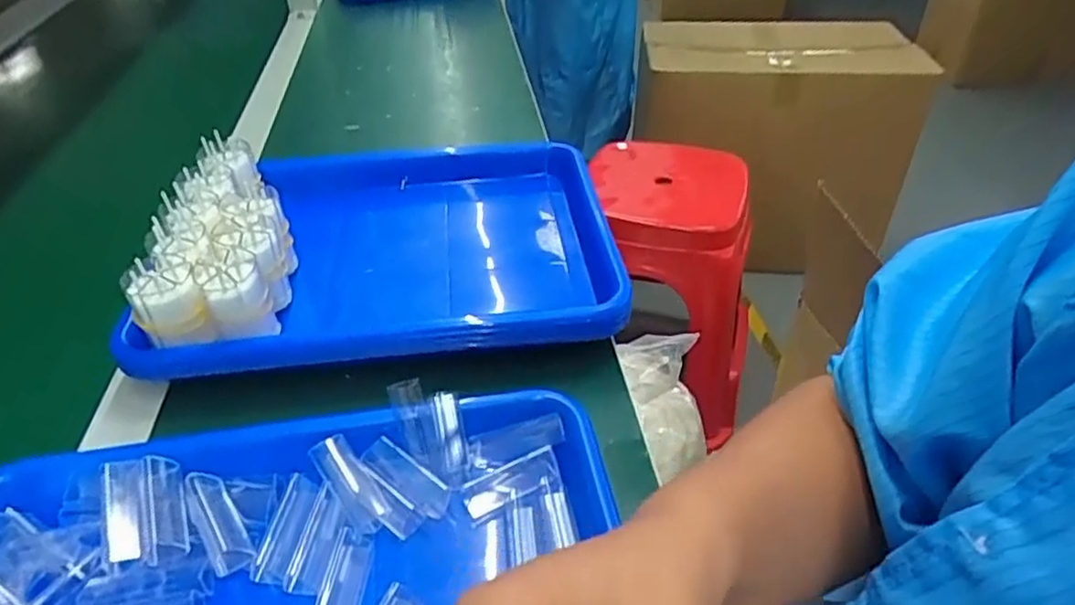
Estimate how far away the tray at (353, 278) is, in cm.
53.7
